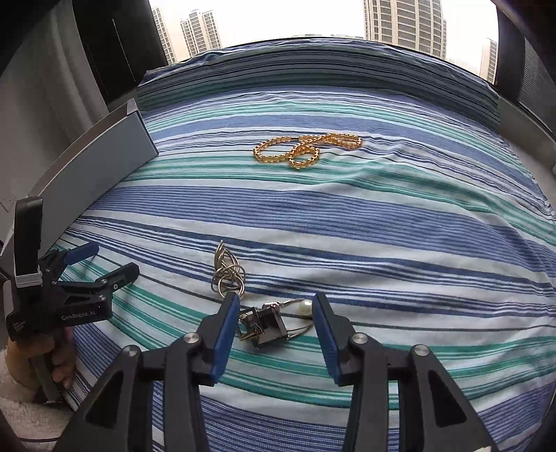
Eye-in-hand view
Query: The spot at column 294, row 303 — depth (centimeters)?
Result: 14.6 cm
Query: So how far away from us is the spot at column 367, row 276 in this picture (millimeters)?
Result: 148 mm
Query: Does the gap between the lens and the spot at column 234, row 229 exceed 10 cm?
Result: Yes
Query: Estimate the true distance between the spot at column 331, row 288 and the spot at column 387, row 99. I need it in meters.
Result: 0.436 m
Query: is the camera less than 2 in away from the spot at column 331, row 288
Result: No
